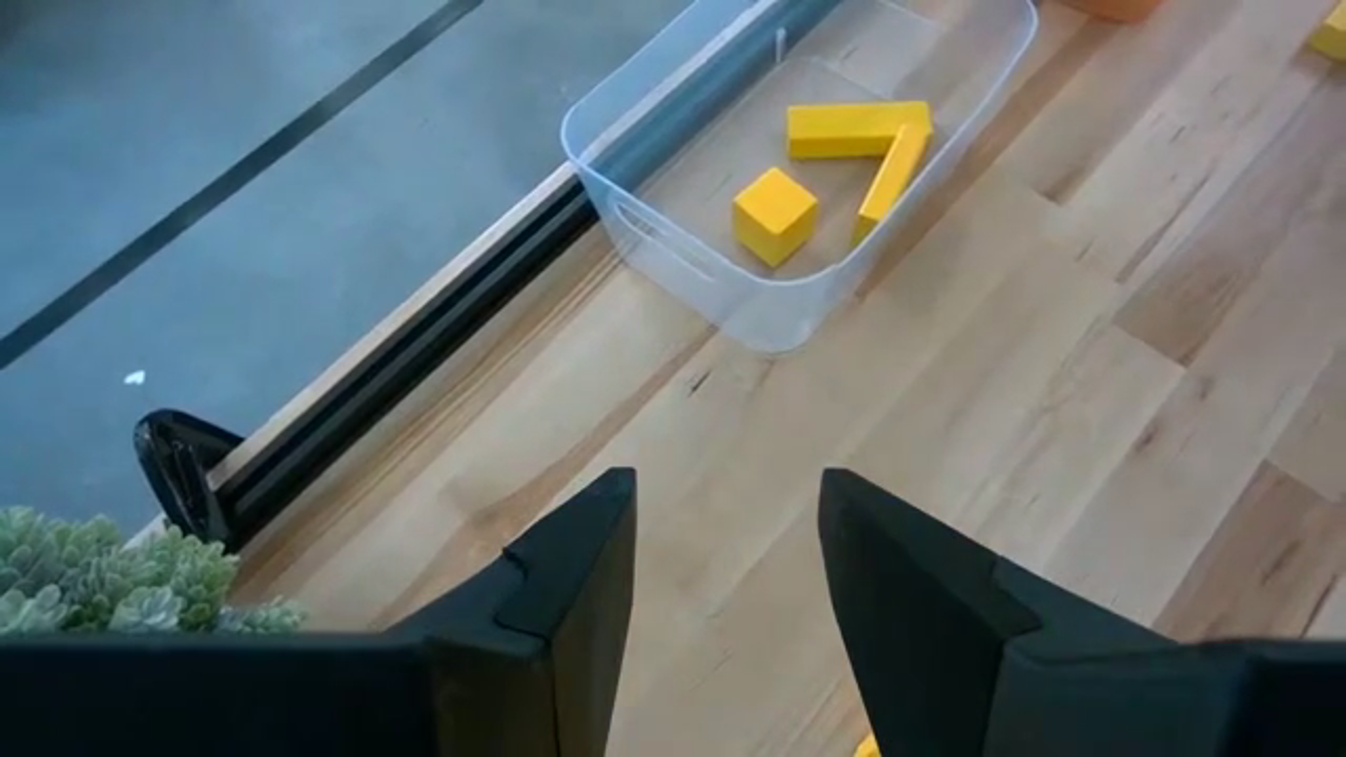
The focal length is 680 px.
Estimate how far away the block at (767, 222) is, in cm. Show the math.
True size ≈ 4.0 cm
Opposite edges: (744, 246), (802, 188)
Size in the image = √((802 - 744)² + (246 - 188)²) = 82 px
Depth = focal length × true size / size in the image = 680 × 4.0 / 82 = 33.2 cm
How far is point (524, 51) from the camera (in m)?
1.710
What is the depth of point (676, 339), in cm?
34.1
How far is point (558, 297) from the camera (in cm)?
35.6
